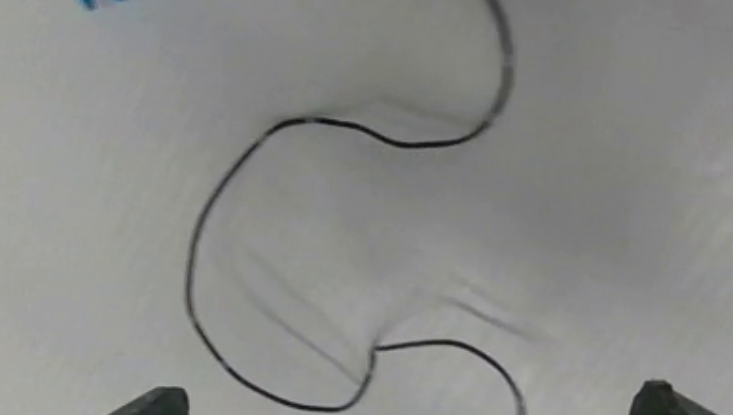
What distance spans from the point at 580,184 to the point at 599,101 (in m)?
0.020

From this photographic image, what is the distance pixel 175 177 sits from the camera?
8.43 inches

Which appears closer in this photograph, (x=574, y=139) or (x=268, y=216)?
(x=574, y=139)

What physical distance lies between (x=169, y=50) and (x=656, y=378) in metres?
0.146

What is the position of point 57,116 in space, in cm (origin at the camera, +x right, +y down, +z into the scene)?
(-8.0, -2.3, 21.7)

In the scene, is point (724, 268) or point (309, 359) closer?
point (724, 268)

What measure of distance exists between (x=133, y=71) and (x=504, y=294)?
0.108 meters

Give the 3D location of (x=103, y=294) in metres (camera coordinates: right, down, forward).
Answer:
(-0.073, 0.024, 0.227)

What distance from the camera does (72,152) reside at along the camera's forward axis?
21.8 cm

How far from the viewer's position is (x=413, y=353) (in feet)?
0.696

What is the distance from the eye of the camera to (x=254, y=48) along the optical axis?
202 millimetres

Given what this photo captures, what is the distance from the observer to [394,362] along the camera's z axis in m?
0.214

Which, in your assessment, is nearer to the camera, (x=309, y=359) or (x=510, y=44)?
(x=510, y=44)

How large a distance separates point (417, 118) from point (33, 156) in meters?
0.103

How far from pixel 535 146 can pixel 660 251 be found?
39 mm

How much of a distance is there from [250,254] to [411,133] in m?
0.053

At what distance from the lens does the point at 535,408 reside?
20.9cm

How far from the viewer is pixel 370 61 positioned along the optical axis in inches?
7.76

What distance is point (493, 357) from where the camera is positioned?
0.681 feet

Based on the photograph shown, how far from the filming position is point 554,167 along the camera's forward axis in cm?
19.4

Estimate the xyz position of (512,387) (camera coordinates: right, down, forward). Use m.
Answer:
(0.037, 0.047, 0.208)
